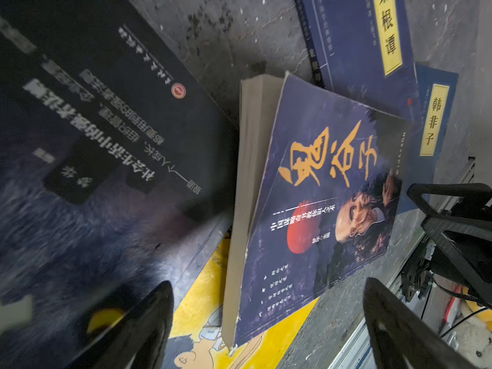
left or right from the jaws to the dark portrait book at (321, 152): right
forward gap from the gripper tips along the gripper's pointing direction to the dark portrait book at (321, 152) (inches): 2.8
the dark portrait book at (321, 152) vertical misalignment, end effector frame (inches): up 1.3
